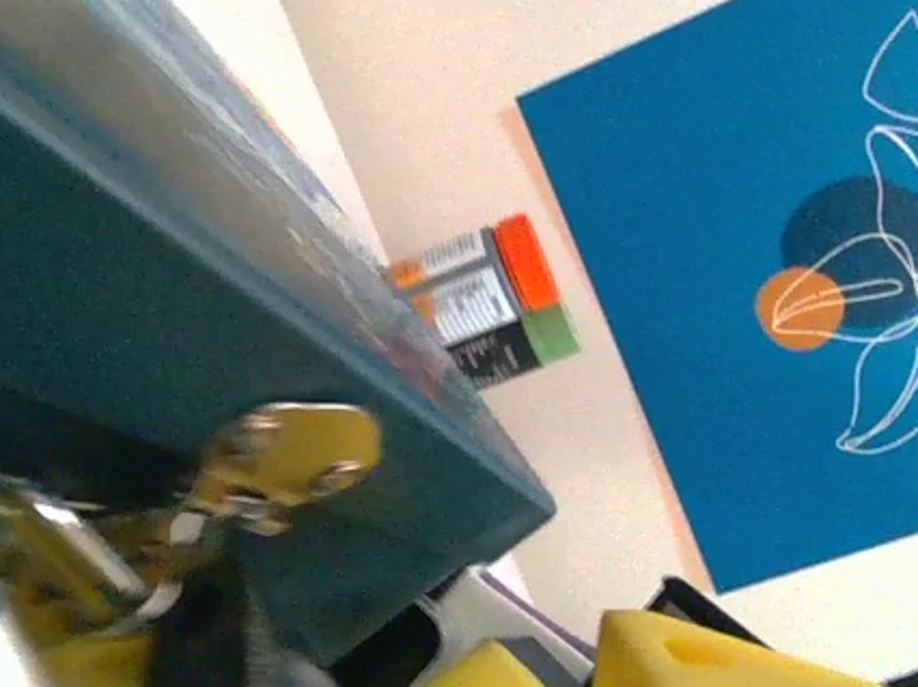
Measured from the fingertips, the tin at (485,304) is thirty-six centimetres away.
